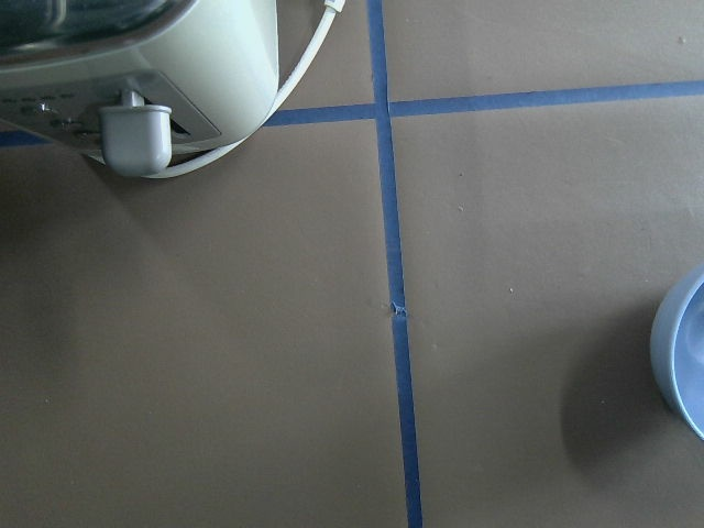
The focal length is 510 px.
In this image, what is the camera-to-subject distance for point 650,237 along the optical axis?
1.138 feet

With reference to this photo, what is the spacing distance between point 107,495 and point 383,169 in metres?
0.28

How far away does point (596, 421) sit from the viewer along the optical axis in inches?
13.72

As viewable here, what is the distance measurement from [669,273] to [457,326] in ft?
0.49

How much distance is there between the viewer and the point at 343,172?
1.116 ft

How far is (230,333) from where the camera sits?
34.0 cm

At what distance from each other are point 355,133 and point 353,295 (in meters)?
0.11

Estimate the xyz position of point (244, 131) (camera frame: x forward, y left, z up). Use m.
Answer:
(0.306, 0.064, 0.081)

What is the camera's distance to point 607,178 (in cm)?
34.5

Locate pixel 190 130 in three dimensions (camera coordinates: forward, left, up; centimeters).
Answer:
(26.9, 8.5, 7.2)

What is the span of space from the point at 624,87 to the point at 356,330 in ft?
0.80

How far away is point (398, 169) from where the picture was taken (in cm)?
34.1

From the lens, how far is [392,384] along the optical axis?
344mm

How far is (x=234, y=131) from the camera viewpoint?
0.30 meters

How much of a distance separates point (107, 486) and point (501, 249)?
30.7 centimetres

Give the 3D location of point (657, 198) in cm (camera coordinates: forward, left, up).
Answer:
(34.6, -20.7, 4.6)

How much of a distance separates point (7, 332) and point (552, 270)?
36.5 cm

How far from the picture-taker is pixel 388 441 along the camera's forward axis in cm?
34.5
